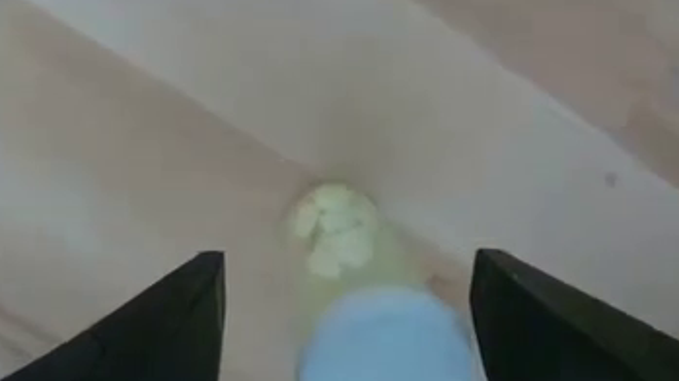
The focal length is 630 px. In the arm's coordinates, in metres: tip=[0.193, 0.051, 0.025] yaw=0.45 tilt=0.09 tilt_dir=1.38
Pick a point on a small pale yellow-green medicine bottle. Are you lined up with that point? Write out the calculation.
Small pale yellow-green medicine bottle: pixel (372, 352)
Spot straight below the gripper: (353, 278)
Error right in the image ≈ 0.000 m
Error up in the image ≈ -0.002 m
Image right, in the arm's axes = (cos(yaw), sin(yaw)) = (cos(0.45), sin(0.45)) = (0.900, 0.435)
Image up, in the arm's axes = (-sin(yaw), cos(yaw)) = (-0.435, 0.900)
Move = error right × image right + error up × image up = 0.000 × (0.900, 0.435) + (-0.002) × (-0.435, 0.900) = (0.001, -0.002) m
Target = tip + move = (0.193, 0.051) + (0.001, -0.002) = (0.194, 0.049) m
Distance to move = √(0.001² + (-0.002)²) = 0.002 m
Lined up (within 0.02 m)? 0.002 < 0.02, so yes
